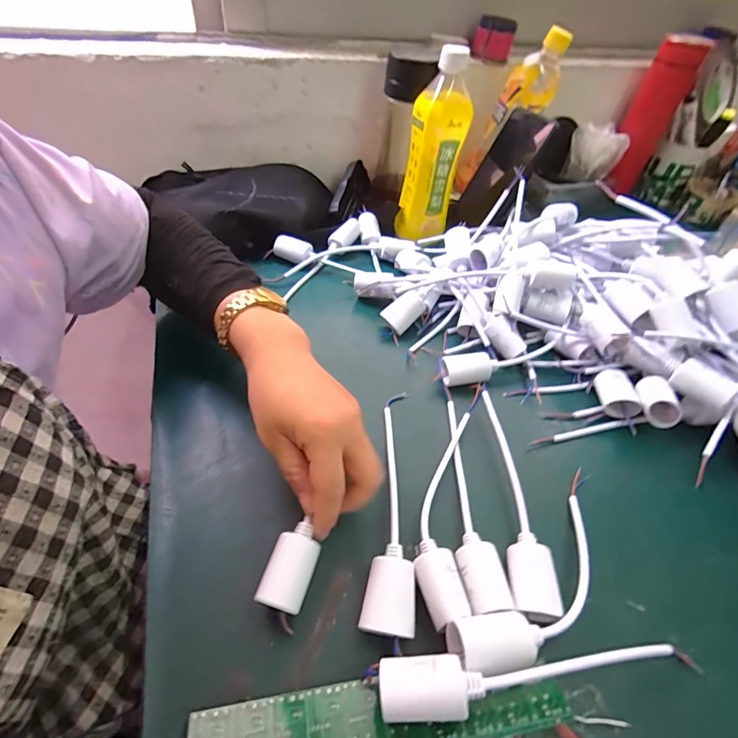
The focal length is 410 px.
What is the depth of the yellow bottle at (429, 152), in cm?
50.8
